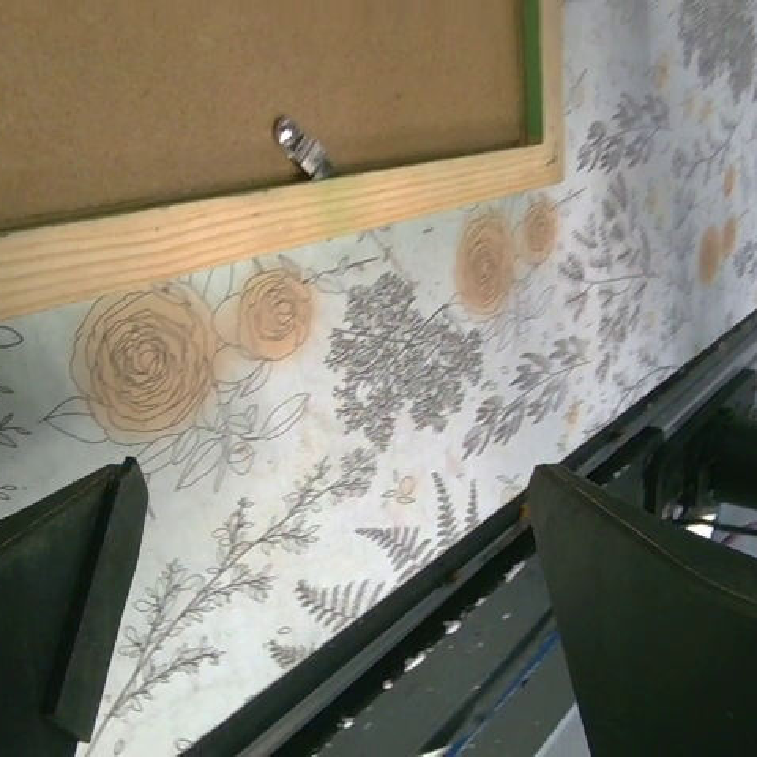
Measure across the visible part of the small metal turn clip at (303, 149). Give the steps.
Real size ≈ 2.0 cm
Edges: (275, 124), (332, 176)
Size in the image = √((332 - 275)² + (176 - 124)²) = 77 px
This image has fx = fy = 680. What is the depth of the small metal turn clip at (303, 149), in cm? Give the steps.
Distance from the camera = focal length · real size / size in the image = 680 · 2.0 / 77 = 17.7 cm
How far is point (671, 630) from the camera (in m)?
0.09
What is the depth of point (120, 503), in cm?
13.2
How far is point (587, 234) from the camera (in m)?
0.32
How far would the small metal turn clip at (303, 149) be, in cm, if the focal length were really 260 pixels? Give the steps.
Distance from the camera = focal length · real size / size in the image = 260 · 2.0 / 77 = 6.8 cm
